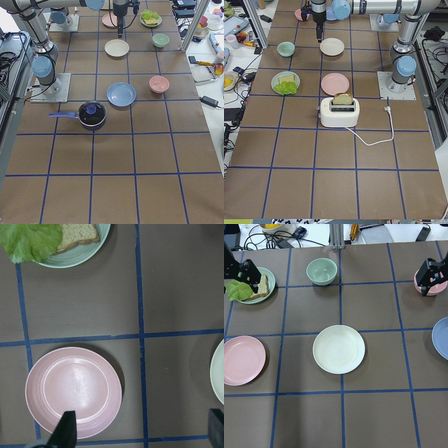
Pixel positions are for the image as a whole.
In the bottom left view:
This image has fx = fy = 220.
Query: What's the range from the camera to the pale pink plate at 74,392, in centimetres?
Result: 48.3 centimetres
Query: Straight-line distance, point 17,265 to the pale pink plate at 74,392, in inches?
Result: 11.5 inches
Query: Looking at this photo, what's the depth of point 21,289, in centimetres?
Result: 46.1 centimetres
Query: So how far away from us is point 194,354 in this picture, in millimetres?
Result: 458 millimetres
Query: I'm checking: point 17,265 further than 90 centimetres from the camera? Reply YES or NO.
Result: NO
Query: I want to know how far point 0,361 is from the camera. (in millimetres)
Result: 486 millimetres
